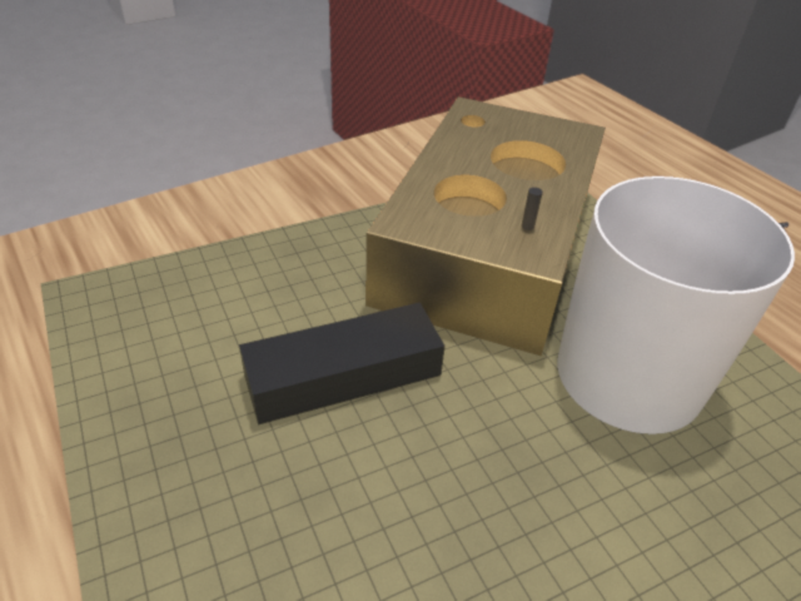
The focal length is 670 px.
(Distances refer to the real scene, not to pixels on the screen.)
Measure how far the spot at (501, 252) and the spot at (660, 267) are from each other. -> ~8.4 cm.
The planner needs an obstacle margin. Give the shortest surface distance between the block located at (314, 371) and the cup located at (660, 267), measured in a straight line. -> ~5.9 cm.
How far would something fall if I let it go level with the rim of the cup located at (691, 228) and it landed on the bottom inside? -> ~9.1 cm.
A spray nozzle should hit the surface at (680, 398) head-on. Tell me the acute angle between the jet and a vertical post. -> ~87 deg.
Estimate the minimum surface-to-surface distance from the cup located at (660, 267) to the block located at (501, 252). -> ~0.6 cm.
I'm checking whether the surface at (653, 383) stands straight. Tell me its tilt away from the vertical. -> ~3 deg.
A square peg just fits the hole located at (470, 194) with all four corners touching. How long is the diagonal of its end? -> ~4.0 cm.
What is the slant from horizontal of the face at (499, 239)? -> ~0 deg.
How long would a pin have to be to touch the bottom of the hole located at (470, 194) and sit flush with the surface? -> ~1.5 cm.
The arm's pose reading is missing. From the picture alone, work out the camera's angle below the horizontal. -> ~43 deg.
